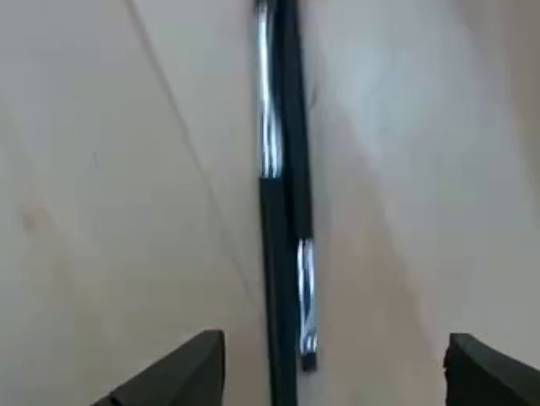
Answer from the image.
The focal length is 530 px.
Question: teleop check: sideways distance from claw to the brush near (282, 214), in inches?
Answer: left by 0.4

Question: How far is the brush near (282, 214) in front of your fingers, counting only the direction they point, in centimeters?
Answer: 5.1

